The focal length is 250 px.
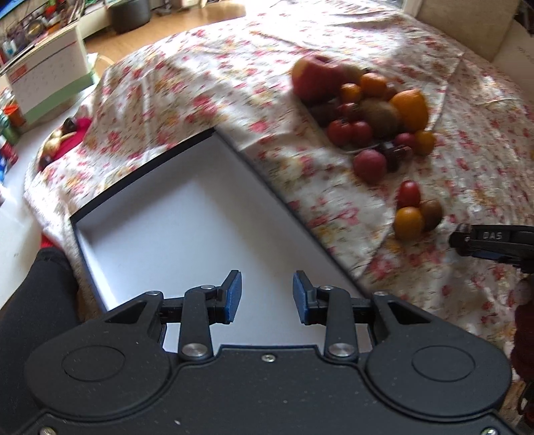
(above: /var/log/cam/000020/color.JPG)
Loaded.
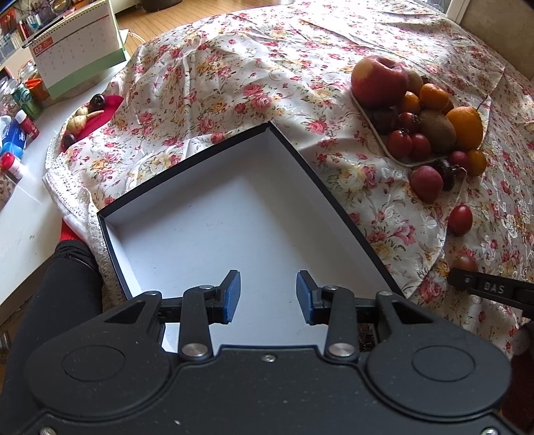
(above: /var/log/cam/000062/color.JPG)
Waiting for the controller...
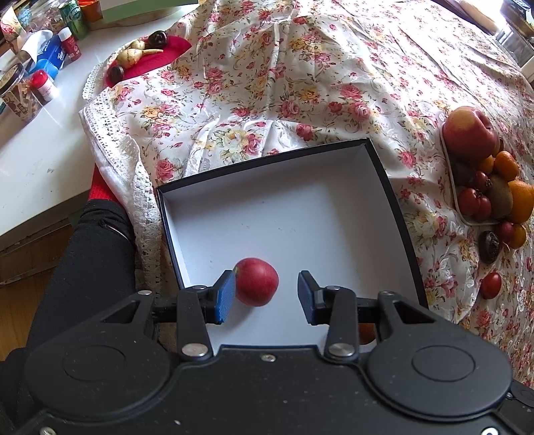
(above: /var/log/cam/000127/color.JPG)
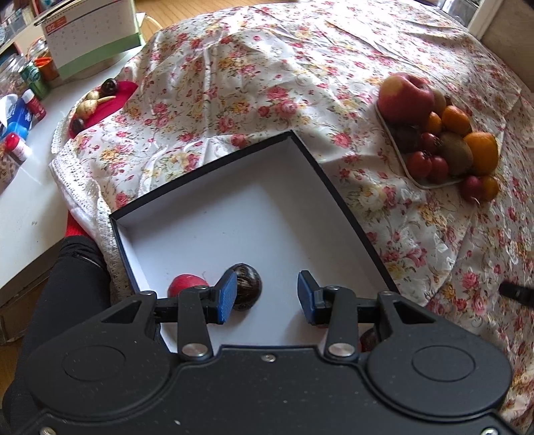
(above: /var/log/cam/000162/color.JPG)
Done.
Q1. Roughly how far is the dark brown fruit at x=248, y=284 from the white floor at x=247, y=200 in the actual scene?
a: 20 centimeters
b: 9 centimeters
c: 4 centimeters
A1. b: 9 centimeters

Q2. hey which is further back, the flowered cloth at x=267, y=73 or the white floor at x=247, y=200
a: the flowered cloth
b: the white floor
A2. a: the flowered cloth

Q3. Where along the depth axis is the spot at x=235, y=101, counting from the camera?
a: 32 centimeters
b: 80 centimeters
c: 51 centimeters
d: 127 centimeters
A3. a: 32 centimeters

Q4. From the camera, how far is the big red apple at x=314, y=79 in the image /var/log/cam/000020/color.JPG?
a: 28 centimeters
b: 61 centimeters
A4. a: 28 centimeters

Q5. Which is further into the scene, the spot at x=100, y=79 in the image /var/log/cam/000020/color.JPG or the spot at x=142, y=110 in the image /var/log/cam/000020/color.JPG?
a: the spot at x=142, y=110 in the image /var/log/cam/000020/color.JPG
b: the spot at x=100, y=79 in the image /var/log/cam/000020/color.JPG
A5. b: the spot at x=100, y=79 in the image /var/log/cam/000020/color.JPG

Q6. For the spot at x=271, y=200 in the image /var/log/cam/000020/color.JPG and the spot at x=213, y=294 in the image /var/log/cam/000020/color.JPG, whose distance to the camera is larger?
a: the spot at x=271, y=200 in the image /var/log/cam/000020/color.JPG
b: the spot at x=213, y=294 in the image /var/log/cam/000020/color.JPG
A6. a: the spot at x=271, y=200 in the image /var/log/cam/000020/color.JPG

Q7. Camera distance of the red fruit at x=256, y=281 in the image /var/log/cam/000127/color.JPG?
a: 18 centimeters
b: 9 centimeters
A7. a: 18 centimeters

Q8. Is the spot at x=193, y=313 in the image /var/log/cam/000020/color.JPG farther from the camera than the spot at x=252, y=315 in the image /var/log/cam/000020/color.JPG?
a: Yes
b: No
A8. b: No

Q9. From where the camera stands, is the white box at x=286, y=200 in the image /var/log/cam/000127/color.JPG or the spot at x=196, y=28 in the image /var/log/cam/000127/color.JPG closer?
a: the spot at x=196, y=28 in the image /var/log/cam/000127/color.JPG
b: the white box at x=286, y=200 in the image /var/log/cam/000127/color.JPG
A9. b: the white box at x=286, y=200 in the image /var/log/cam/000127/color.JPG

